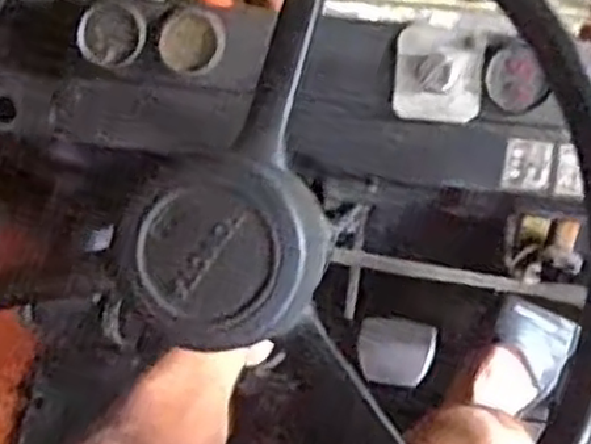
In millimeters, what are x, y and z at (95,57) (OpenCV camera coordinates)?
(-166, -137, 769)

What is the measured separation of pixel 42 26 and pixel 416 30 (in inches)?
12.43

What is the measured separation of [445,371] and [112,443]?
39.8 centimetres

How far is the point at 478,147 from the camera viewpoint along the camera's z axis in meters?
0.742

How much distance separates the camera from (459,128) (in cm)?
74.0

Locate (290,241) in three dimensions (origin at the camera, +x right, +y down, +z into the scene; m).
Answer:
(-0.002, 0.009, 0.450)

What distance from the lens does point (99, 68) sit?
77.4 cm

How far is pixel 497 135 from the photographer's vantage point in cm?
73.1

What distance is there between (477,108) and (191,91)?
9.27 inches

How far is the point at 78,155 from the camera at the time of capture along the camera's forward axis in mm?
791

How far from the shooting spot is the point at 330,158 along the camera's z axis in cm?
79.3

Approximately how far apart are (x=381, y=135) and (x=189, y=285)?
351 millimetres

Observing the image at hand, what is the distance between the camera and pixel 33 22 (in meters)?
0.781

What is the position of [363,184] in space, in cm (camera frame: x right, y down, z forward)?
(5.9, -3.2, 79.6)

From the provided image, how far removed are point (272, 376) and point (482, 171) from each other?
0.434m

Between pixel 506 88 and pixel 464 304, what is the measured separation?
29.9 cm

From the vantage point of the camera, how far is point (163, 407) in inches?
31.28

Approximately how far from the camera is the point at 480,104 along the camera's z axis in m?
0.727
